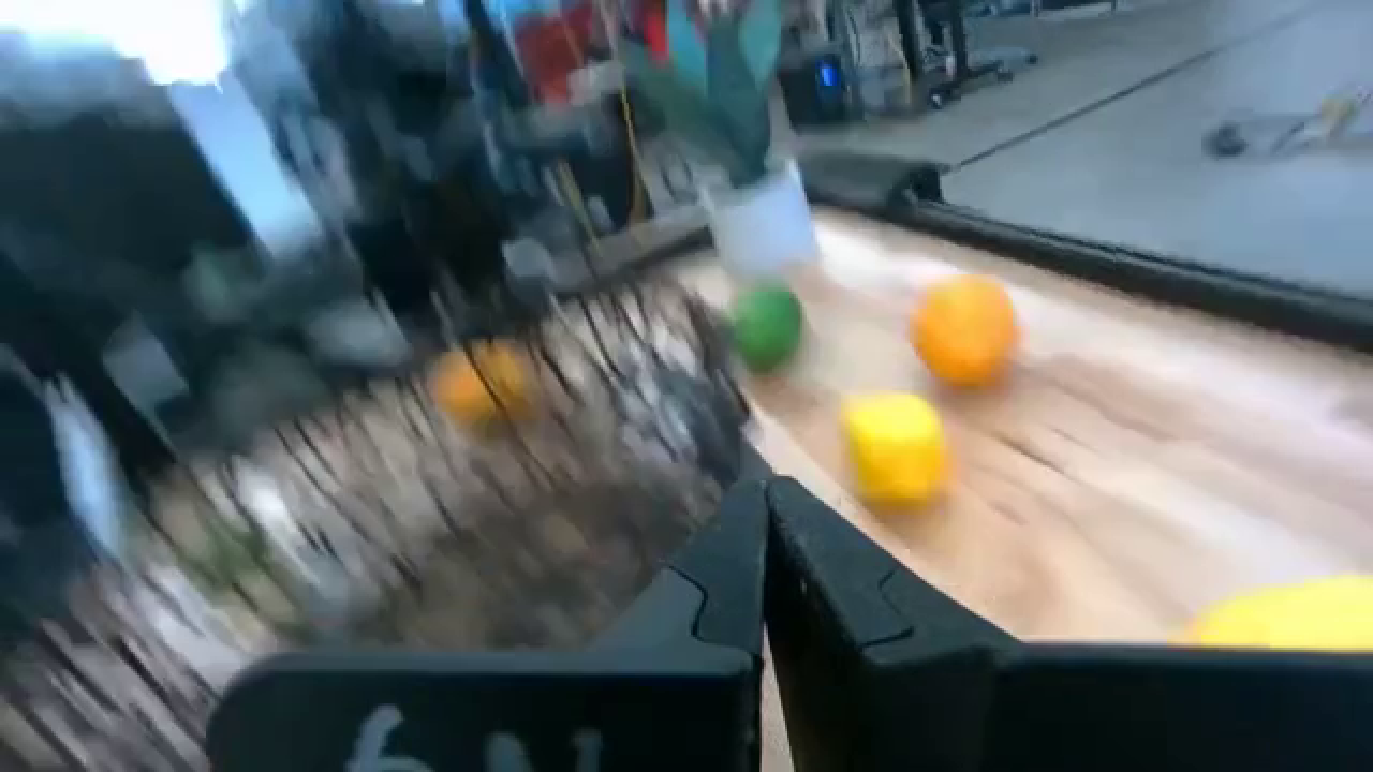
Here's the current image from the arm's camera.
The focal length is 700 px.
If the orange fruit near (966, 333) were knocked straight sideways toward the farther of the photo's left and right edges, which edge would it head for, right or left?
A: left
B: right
A
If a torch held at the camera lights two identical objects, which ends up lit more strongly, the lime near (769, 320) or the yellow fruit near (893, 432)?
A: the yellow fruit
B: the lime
A
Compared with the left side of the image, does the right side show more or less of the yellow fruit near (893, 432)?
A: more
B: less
A
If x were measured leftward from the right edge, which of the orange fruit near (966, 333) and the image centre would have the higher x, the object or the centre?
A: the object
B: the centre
B
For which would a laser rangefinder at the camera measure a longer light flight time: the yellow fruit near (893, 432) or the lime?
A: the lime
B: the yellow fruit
A
